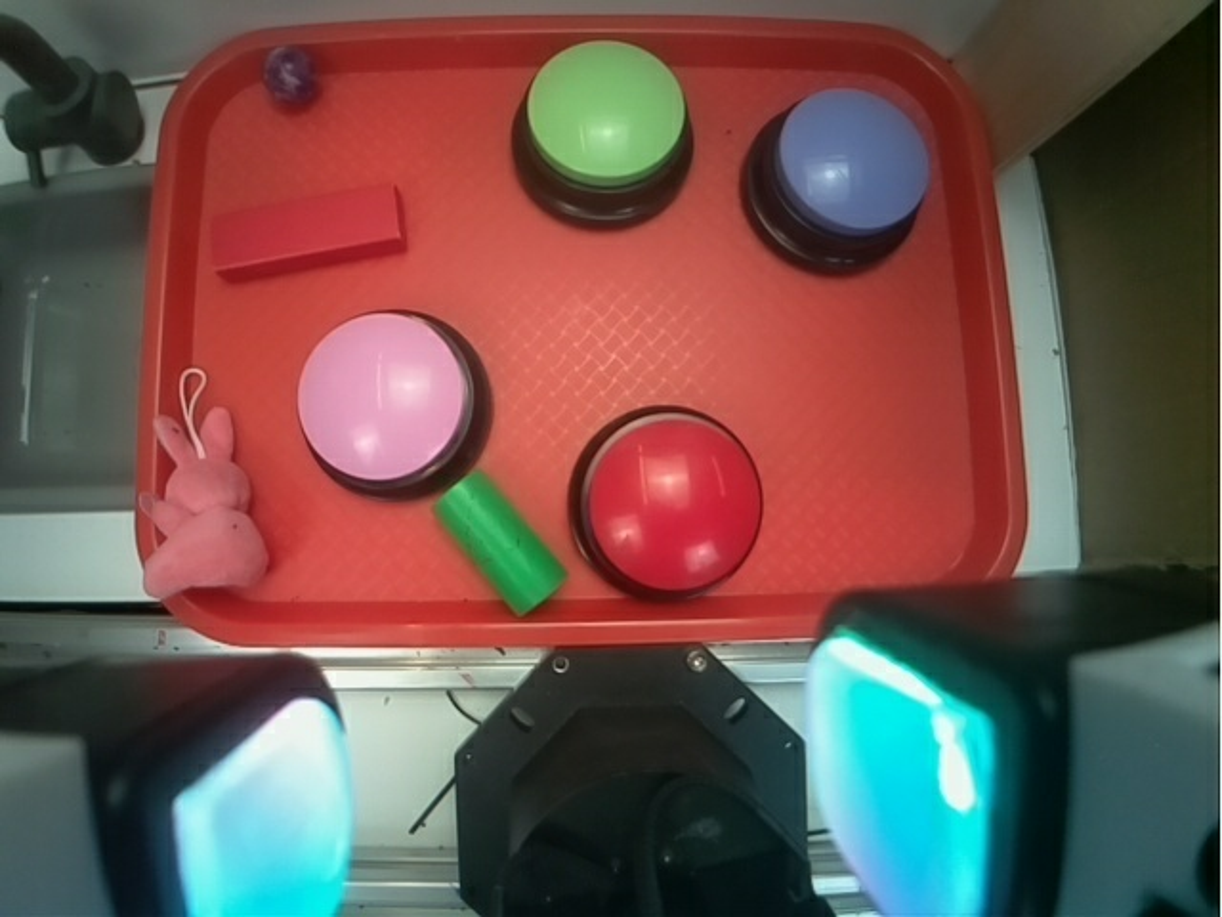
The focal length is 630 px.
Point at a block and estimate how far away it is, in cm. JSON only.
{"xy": [308, 232], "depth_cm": 28.5}
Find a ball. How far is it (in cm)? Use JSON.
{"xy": [287, 73], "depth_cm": 28.5}
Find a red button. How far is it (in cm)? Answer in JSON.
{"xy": [673, 501], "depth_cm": 25.4}
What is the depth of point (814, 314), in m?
0.302
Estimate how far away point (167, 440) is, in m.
0.269
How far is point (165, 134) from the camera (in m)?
0.292
